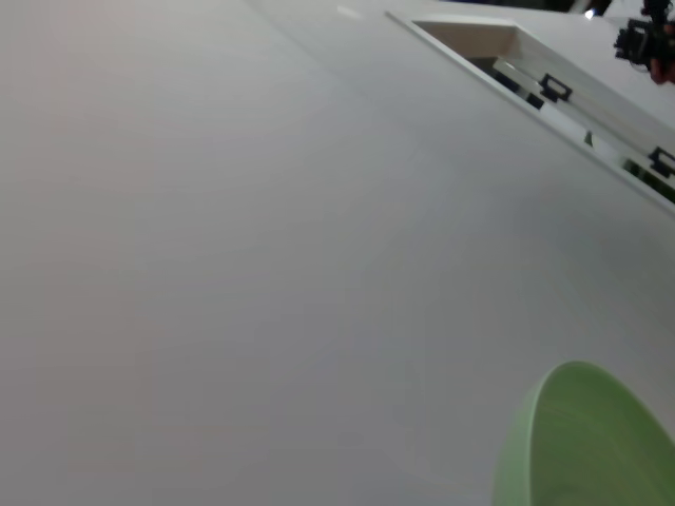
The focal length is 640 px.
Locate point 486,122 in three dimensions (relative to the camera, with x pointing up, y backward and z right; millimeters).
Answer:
(241, -1169, 283)

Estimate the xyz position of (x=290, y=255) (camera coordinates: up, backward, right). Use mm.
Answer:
(0, -681, -42)

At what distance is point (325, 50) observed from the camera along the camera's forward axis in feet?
3.674

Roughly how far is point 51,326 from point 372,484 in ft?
0.930

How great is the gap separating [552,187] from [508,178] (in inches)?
3.64

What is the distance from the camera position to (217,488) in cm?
46.6

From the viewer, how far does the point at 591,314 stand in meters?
0.831

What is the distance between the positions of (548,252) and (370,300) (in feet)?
1.160

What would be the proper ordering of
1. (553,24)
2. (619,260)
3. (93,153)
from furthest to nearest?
(553,24) → (619,260) → (93,153)

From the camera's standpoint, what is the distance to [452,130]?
1089 mm

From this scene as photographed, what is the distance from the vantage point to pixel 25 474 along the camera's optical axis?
1.416 ft

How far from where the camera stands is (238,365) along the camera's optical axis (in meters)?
0.547

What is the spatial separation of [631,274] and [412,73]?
531 millimetres

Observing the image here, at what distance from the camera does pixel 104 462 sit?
459 millimetres

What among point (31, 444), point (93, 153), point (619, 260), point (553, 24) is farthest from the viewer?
point (553, 24)

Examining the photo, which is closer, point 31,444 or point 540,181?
point 31,444

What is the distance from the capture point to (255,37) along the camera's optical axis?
1.043 m

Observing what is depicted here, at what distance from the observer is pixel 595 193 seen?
112.3 cm

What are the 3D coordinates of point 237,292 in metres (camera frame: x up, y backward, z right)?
(-0.035, -0.609, -0.088)

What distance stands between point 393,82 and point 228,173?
504 millimetres

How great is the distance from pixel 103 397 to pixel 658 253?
2.948 ft

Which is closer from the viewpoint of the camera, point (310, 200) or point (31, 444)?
point (31, 444)

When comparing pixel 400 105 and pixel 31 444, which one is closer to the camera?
pixel 31 444
